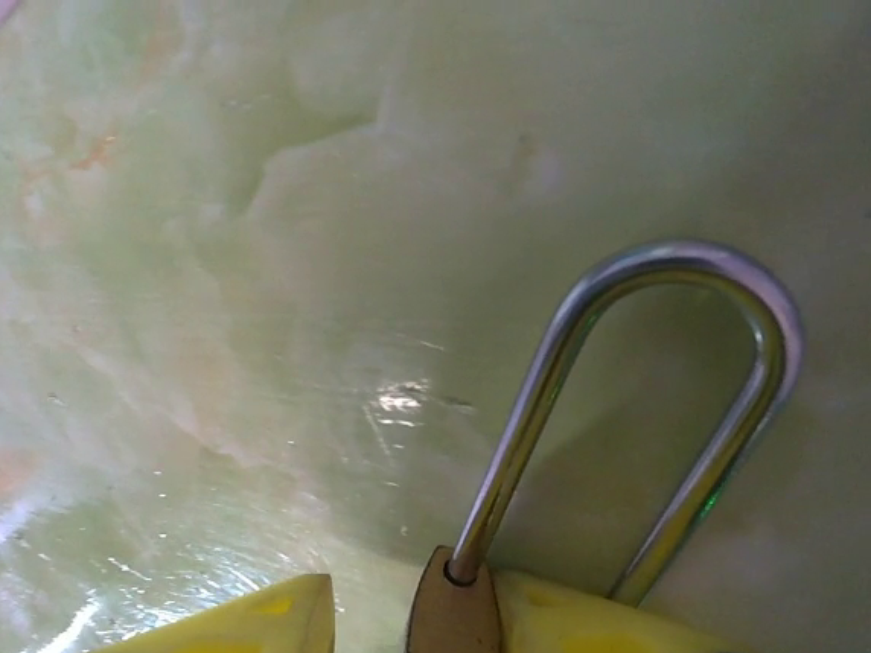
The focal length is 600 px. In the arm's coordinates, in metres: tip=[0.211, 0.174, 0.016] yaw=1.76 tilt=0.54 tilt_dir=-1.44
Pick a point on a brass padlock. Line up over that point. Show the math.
Brass padlock: at (453, 647)
Going straight down, the gripper lands at: (430, 573)
Offset right in the picture ≈ 0.012 m
Offset up in the picture ≈ 0.003 m
Picture right, in the arm's axes = (cos(yaw), sin(yaw)) = (cos(1.76), sin(1.76)) = (-0.188, 0.982)
Picture up, in the arm's axes = (-sin(yaw), cos(yaw)) = (-0.982, -0.188)
Move = offset right · picture right + offset up · picture up = 0.012 · (-0.188, 0.982) + 0.003 · (-0.982, -0.188) = (-0.005, 0.011) m
New position = tip + move = (0.211, 0.174) + (-0.005, 0.011) = (0.206, 0.185) m
Distance to move = √((-0.005)² + 0.011²) = 0.012 m
Lined up already (within 0.02 m)? 0.012 < 0.02, so yes
